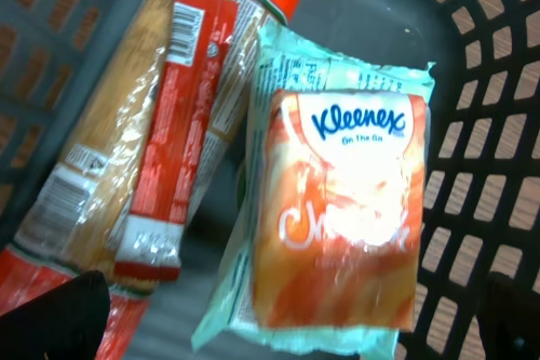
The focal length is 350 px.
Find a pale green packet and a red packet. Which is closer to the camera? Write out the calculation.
Pale green packet: pixel (298, 66), depth ≈ 13.2 cm
Red packet: pixel (204, 15), depth ≈ 19.0 cm
Depths: 13.2 < 19.0
Closer to the camera: pale green packet
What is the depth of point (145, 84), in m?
0.19
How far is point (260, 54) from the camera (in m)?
0.14
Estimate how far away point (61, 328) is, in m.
0.07
